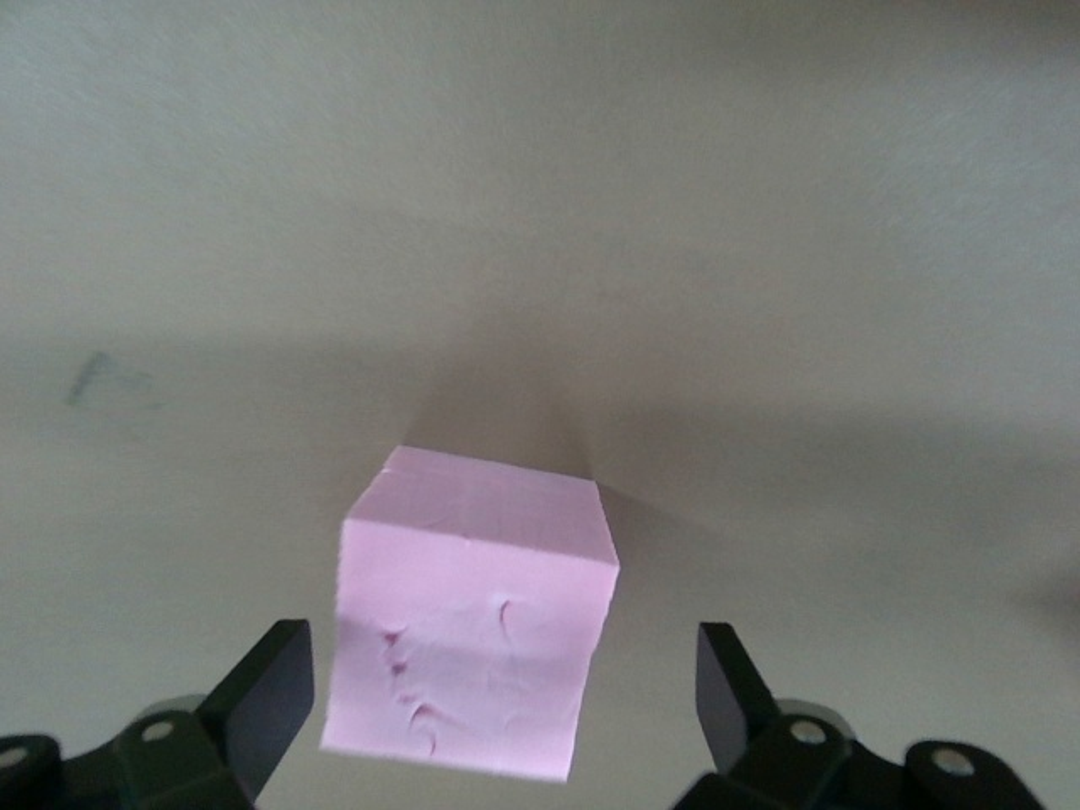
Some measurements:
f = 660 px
width (the pink block at (478,572)): 0.058 m.
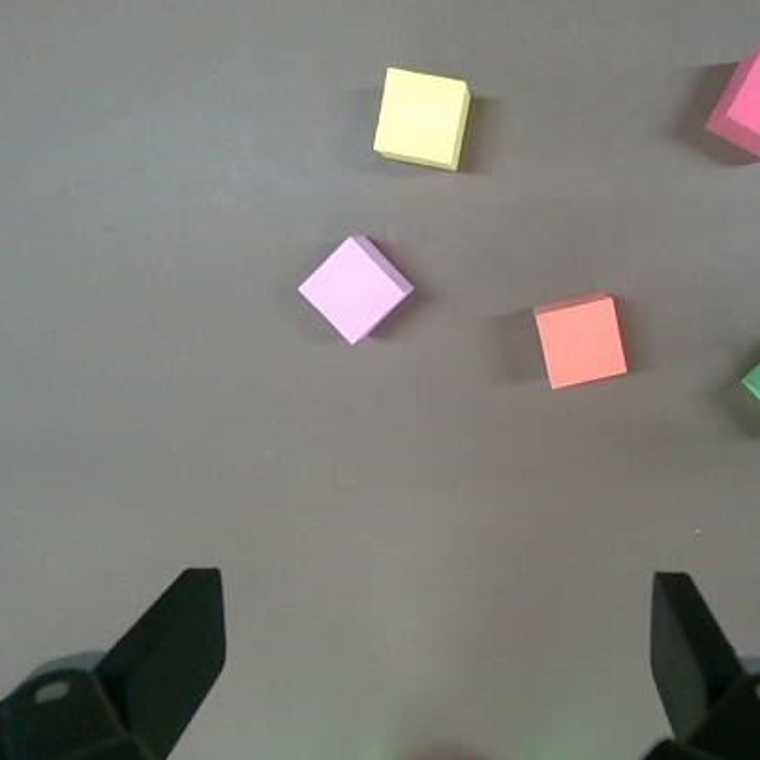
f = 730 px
width (the orange block at (578,329)): 0.059 m.
